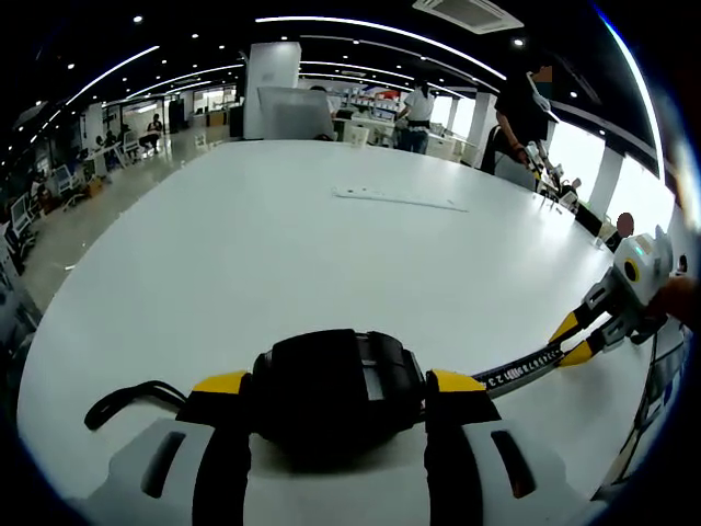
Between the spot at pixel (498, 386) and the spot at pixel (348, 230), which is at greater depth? the spot at pixel (348, 230)
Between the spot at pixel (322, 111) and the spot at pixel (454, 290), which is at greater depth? the spot at pixel (322, 111)
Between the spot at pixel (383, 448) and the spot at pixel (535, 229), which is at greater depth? the spot at pixel (535, 229)
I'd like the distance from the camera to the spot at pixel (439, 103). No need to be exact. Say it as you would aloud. five hundred thirteen centimetres
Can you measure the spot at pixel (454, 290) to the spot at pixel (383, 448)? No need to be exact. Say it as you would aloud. nineteen centimetres
